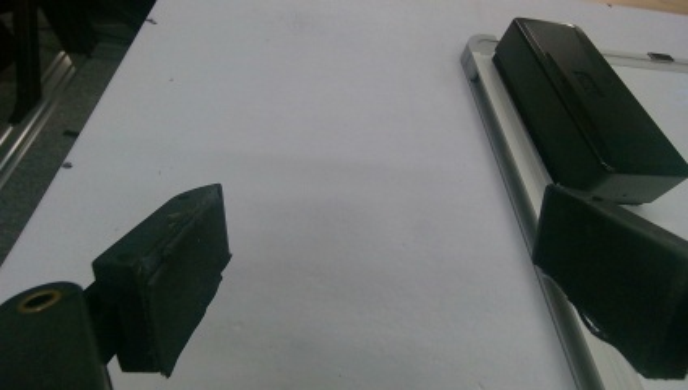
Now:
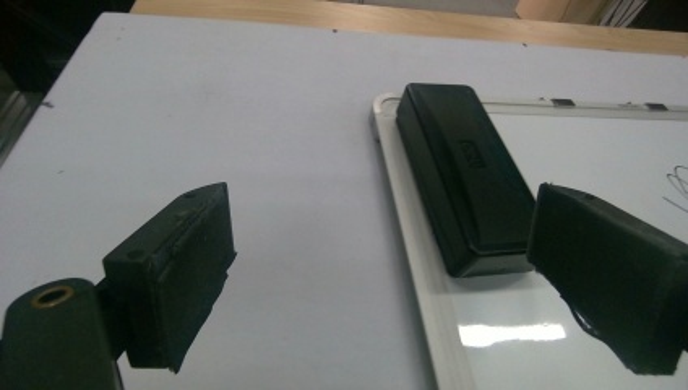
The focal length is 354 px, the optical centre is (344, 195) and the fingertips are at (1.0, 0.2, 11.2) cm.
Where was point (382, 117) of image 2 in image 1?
[479, 55]
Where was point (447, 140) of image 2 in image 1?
[562, 70]
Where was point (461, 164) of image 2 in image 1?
[579, 91]
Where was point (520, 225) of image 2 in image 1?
[651, 149]
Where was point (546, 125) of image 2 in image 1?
[645, 77]
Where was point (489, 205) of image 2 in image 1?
[616, 129]
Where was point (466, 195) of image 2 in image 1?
[590, 119]
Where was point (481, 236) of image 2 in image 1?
[611, 155]
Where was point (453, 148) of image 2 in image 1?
[569, 77]
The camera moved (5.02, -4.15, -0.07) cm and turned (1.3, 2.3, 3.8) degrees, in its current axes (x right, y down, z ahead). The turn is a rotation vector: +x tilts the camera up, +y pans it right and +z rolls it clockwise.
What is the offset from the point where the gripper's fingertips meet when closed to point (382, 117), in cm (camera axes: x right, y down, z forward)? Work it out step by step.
Match in image 1: (479, 55)
Lens distortion: small
Without the rotation = (479, 55) rotated by (-1.3, -2.3, -3.8) degrees = (453, 58)
Shift in x = 453 − 382 = 71 px
Pixels from centre = 453 − 344 = 109 px
Depth = (focal length × move right − pixels from centre × move ahead) / shift = (354 × 5.02 − 109 × (-0.07)) / 71 = (1777.08 − (-7.63)) / 71 = 1784.71 / 71 = 25.1 cm
Right of the camera = (x − centre x) × depth / focal length = (382 − 344) × 25.1 / 354 = 2.7 cm
Down from the camera = (y − centre y) × depth / focal length = (117 − 195) × 25.1 / 354 = -5.5 cm
Offset = (right, down, depth) − fingertips = (2.7, -5.5, 25.1) − (1.0, 0.2, 11.2) = (1.7, -5.7, 13.9) cm
Between the fingers? no
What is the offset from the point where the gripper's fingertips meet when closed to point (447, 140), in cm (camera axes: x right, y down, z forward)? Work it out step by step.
Match in image 1: (562, 70)
Lens distortion: small
Without the rotation = (562, 70) rotated by (-1.3, -2.3, -3.8) degrees = (533, 68)
Shift in x = 533 − 447 = 86 px
Pixels from centre = 533 − 344 = 189 px
Depth = (focal length × move right − pixels from centre × move ahead) / shift = (354 × 5.02 − 189 × (-0.07)) / 86 = (1777.08 − (-13.23)) / 86 = 1790.31 / 86 = 20.8 cm
Right of the camera = (x − centre x) × depth / focal length = (447 − 344) × 20.8 / 354 = 6.1 cm
Down from the camera = (y − centre y) × depth / focal length = (140 − 195) × 20.8 / 354 = -3.2 cm
Offset = (right, down, depth) − fingertips = (6.1, -3.2, 20.8) − (1.0, 0.2, 11.2) = (5.1, -3.4, 9.6) cm
Between the fingers? no
